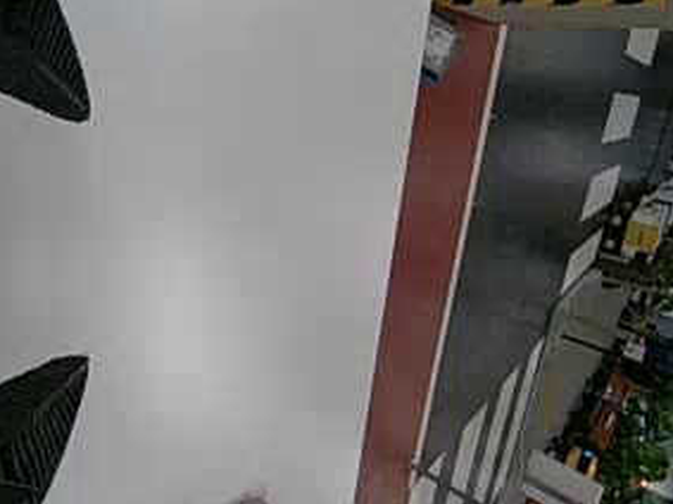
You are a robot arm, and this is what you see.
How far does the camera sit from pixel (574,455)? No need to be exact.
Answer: Approx. 8.9 m.
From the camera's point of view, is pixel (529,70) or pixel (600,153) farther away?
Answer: Pixel (600,153).
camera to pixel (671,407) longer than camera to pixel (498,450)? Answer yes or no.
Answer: Yes.
